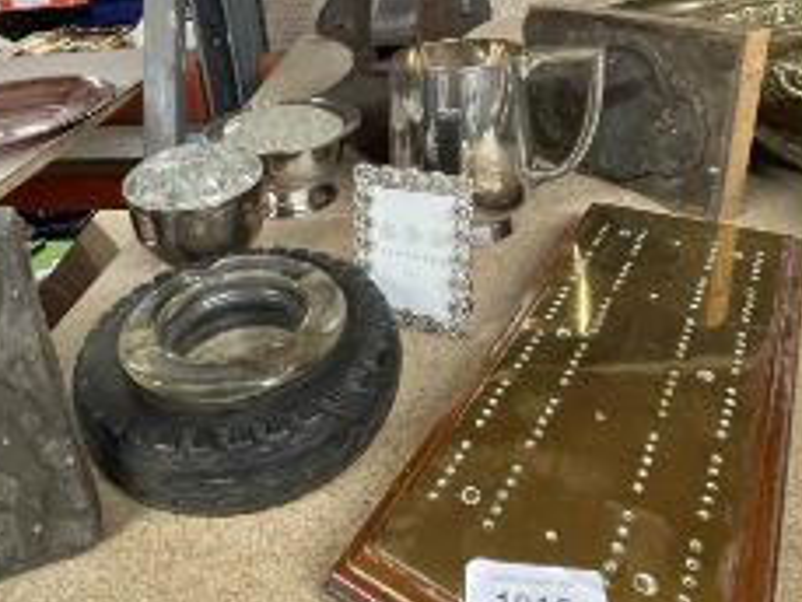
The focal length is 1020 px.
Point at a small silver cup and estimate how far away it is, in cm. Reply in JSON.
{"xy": [481, 120], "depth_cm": 62.8}
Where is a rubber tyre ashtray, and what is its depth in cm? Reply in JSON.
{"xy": [239, 421], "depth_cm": 44.8}
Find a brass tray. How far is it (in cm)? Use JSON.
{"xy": [782, 57], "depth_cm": 71.7}
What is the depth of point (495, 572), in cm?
39.0
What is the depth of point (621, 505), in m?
0.412
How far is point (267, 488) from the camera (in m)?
0.445
